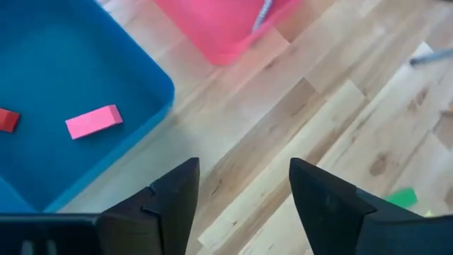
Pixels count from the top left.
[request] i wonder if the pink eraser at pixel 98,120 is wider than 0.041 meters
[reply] No.
